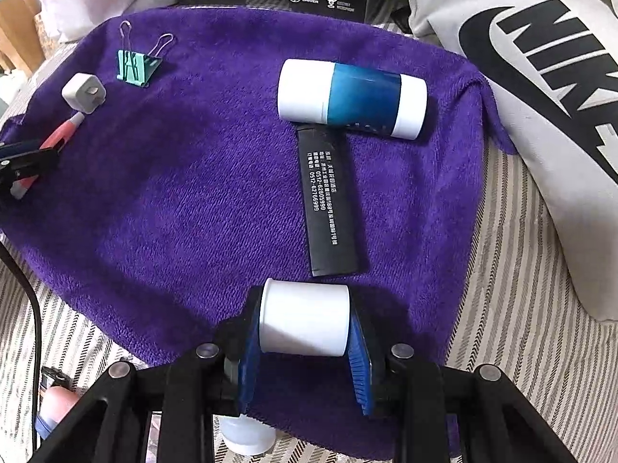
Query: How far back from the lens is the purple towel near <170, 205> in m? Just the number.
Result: 0.148
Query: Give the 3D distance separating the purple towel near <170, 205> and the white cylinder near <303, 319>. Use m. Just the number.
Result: 0.098
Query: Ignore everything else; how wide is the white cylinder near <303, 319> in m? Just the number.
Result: 0.031
